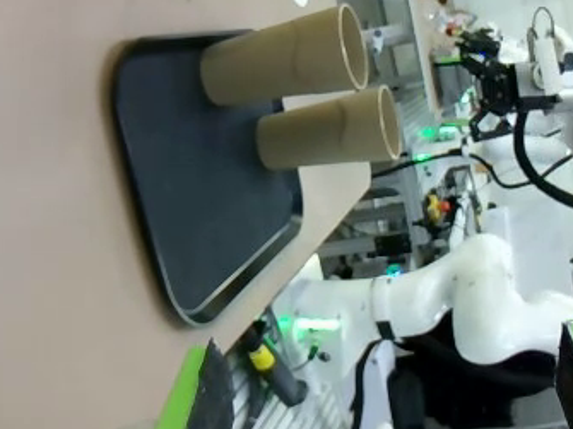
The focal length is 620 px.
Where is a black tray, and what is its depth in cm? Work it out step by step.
Pixel: (216, 214)
Edge pixels: (180, 37), (238, 292)
Apparent size = sqrt((238 - 180)^2 + (292 - 37)^2) = 262 px
Physical size ≈ 26.0 cm
Distance = focal length * physical size / apparent size = 620 * 26.0 / 262 = 61.5 cm
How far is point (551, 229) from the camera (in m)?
2.495
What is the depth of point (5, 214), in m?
0.350
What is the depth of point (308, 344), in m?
1.027
